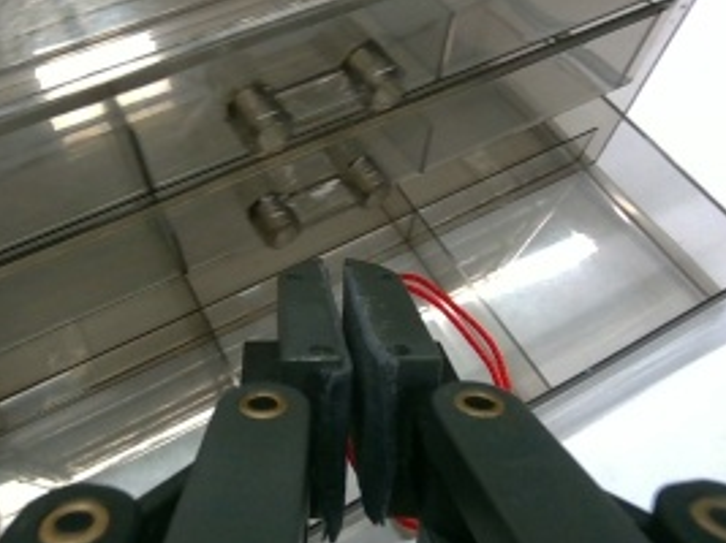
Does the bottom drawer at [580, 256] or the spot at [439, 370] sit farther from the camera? bottom drawer at [580, 256]
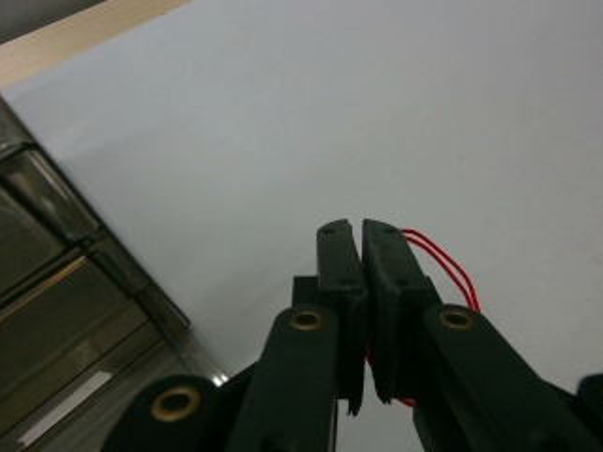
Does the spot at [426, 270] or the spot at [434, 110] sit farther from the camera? spot at [434, 110]
